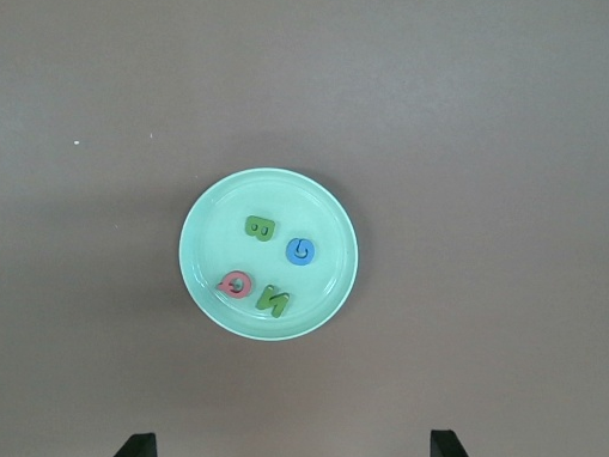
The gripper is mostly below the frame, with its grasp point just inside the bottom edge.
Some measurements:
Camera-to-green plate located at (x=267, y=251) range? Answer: 53.5 cm.
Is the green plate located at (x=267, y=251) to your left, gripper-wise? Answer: Yep.
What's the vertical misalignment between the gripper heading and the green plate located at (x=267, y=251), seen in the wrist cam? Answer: Up 3.8 cm.
